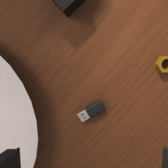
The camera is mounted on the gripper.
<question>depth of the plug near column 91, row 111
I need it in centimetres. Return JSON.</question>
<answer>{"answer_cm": 20.9}</answer>
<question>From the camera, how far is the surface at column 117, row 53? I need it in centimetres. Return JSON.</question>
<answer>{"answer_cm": 20.6}</answer>
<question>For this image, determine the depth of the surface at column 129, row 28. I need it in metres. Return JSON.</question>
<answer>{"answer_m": 0.200}</answer>
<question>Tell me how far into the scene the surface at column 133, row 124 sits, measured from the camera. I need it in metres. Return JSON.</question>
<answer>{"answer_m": 0.219}</answer>
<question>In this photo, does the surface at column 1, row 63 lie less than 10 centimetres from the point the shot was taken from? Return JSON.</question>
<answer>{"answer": false}</answer>
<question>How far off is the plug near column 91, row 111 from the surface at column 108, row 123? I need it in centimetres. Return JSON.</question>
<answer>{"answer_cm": 3.1}</answer>
